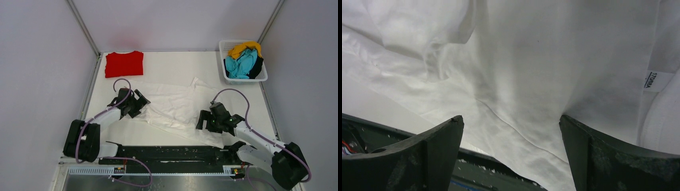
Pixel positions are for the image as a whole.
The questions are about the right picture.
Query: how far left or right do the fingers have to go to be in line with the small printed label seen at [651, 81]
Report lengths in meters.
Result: right 0.099
